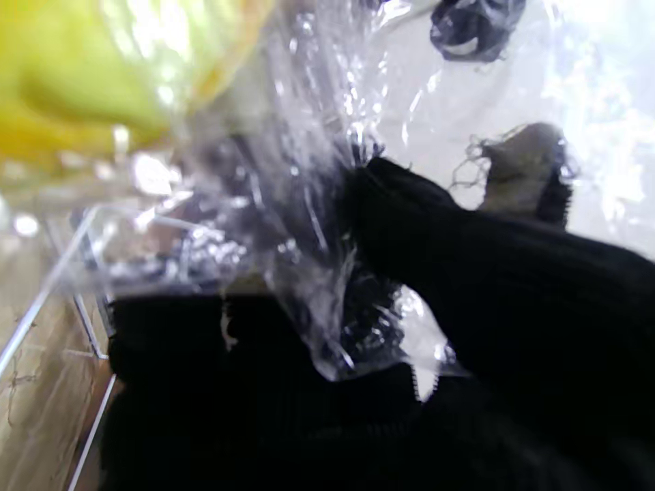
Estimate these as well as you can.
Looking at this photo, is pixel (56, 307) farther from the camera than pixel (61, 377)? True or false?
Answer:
False
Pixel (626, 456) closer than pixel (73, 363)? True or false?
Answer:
True
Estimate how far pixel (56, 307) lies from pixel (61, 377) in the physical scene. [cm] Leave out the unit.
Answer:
8.0
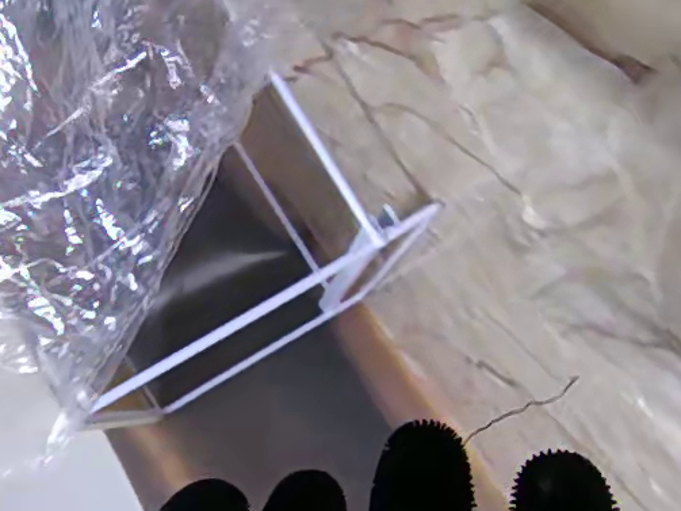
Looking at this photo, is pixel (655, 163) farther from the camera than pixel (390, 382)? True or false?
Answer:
False
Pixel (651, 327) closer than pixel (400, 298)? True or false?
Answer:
True
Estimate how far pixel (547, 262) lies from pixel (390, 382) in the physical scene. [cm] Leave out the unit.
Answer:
31.2
